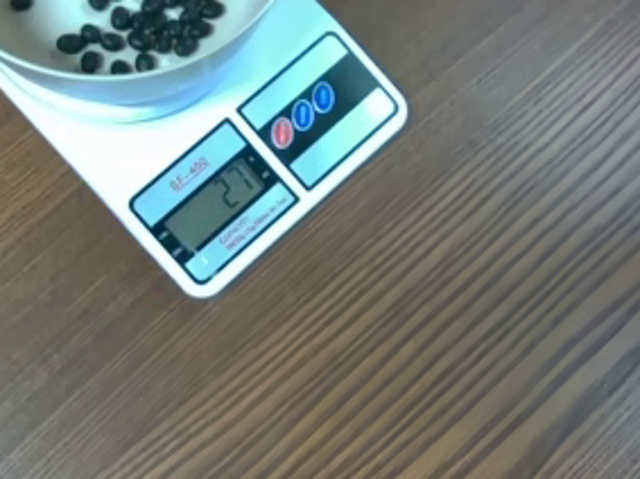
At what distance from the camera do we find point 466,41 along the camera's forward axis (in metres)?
0.429

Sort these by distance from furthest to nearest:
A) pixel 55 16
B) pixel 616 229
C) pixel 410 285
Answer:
1. pixel 616 229
2. pixel 410 285
3. pixel 55 16

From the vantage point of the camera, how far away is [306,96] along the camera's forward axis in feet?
1.255

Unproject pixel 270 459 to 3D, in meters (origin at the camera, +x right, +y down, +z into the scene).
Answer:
(-0.025, 0.110, 0.359)

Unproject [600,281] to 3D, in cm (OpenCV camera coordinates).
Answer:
(14.6, 2.3, 41.1)

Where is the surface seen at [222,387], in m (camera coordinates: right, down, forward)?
(-0.049, 0.075, 0.363)

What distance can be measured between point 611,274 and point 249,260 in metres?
0.195

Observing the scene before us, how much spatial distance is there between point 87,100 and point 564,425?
0.285 m

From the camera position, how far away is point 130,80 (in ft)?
0.924

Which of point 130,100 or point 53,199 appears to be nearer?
point 130,100

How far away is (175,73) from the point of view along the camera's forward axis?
0.949 feet

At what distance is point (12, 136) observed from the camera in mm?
372

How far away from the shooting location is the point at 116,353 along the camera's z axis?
0.357 metres

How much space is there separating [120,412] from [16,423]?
2.03 inches

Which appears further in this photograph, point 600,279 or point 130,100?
point 600,279

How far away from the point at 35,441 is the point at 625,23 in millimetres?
395

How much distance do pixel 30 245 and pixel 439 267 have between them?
0.699 feet

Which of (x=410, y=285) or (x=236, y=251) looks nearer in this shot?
(x=236, y=251)

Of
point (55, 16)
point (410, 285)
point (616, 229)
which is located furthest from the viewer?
point (616, 229)

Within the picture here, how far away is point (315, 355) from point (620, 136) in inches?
8.25

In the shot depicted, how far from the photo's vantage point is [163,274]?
370 millimetres

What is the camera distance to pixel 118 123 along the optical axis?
35.3 cm

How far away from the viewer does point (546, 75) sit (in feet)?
1.419
